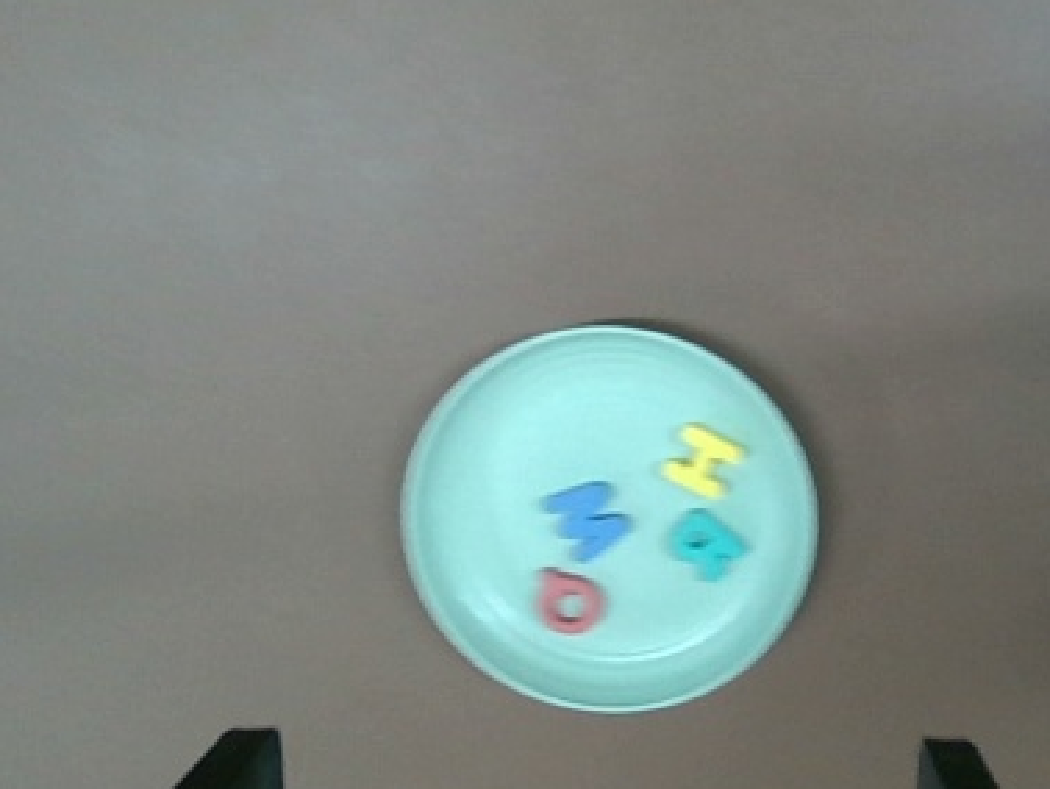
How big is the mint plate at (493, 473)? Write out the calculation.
Real size ≈ 20.4 cm
Opposite edges: (401, 519), (818, 519)
Size in pixels = 818 − 401 = 417 px
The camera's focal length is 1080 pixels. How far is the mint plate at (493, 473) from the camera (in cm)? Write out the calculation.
Depth = focal length × real size / size in pixels = 1080 × 20.4 / 417 = 52.8 cm
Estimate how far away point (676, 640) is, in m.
0.561
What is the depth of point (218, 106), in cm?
51.1
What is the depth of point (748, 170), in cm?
51.3
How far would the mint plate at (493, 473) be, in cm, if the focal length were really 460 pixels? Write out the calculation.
Depth = focal length × real size / size in pixels = 460 × 20.4 / 417 = 22.5 cm
